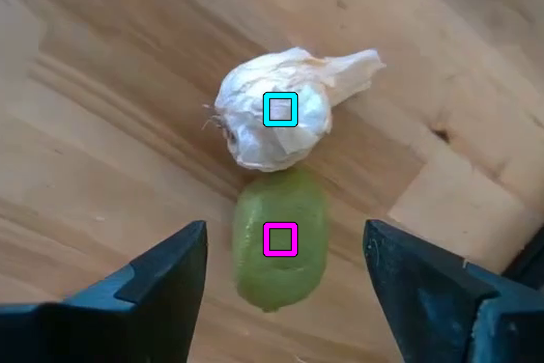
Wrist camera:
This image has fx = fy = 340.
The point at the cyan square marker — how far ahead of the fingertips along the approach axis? 0.015 m
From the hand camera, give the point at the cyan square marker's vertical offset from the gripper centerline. 0.038 m up
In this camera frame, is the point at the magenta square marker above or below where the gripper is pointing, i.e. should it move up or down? down
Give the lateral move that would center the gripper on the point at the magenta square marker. 0.003 m left
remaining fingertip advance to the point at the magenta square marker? 0.017 m
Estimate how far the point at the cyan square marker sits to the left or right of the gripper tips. 0.004 m left
